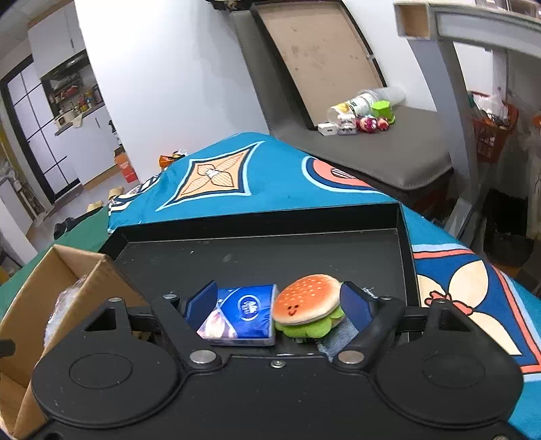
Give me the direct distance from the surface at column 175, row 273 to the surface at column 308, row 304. 0.180 m
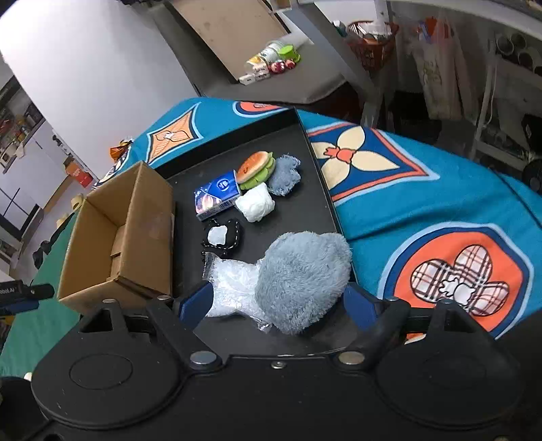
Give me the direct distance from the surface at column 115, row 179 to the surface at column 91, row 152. 1.259 m
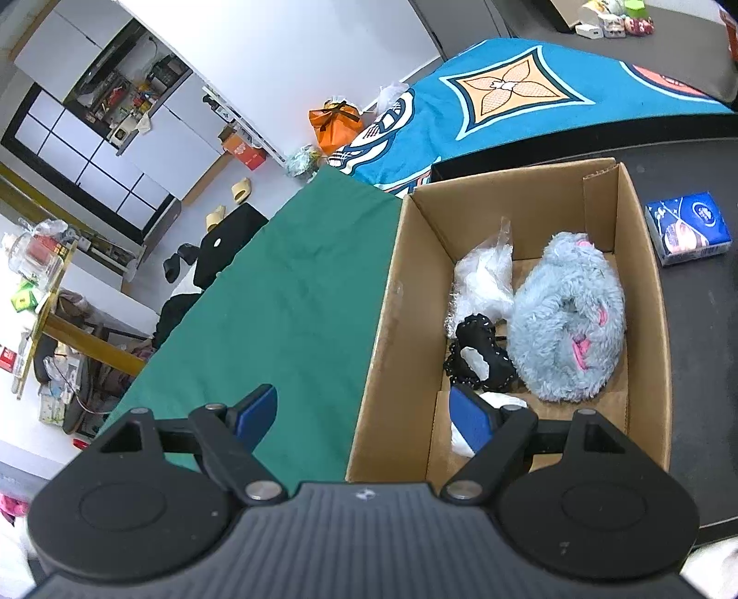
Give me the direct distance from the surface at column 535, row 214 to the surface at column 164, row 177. 2.563 m
